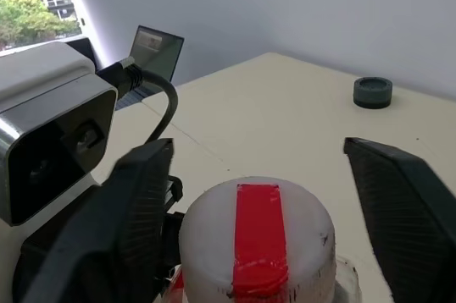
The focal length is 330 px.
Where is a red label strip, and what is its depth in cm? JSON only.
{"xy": [260, 266], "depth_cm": 7.4}
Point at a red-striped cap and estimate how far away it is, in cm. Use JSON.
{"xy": [257, 239], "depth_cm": 8.0}
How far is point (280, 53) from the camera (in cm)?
87.5
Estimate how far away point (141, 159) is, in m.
0.081
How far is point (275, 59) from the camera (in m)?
0.842
